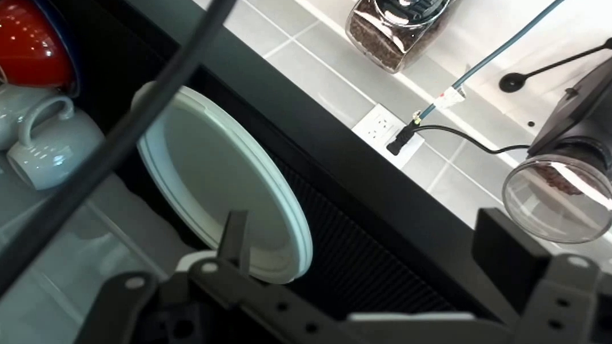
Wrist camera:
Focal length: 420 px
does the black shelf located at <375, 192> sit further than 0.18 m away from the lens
Yes
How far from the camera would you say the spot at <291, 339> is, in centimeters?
Approximately 8.1 cm.
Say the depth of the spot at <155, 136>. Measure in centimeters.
The camera is 39.9 cm from the spot at <155, 136>.
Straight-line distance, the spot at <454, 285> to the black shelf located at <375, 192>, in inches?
Roughly 3.2 in in a straight line.
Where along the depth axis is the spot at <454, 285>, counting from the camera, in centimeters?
I'd say 29.0 cm.
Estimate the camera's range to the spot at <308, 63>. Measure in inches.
33.7 in or so.
